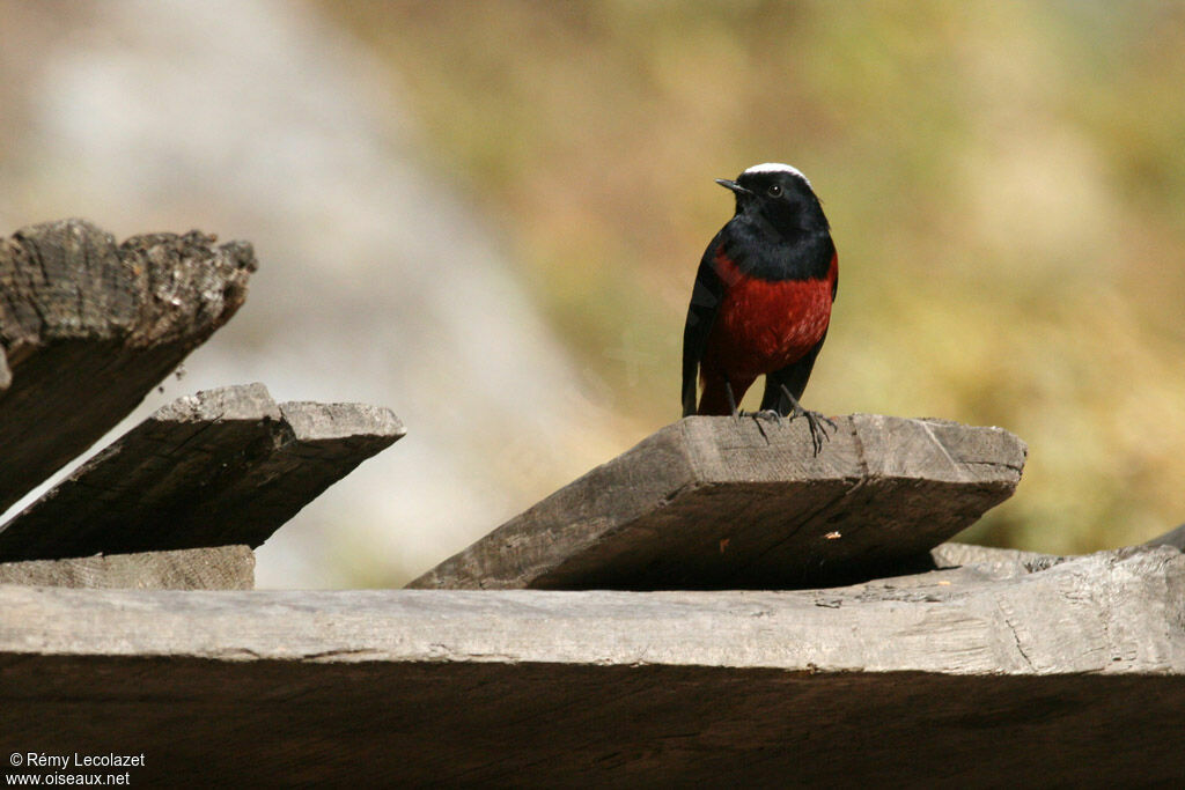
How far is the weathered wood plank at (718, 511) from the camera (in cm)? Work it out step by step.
Endpoints: (412, 585), (1023, 446)
Physical span ~ 30.2 cm
Span in the image = sqrt((1023 - 412)**2 + (585 - 446)**2) = 627 px
Focal length ~ 14940 px
Distance from the camera = focal length * physical span / span in the image = 14940 * 30.2 / 627 = 719.6 cm
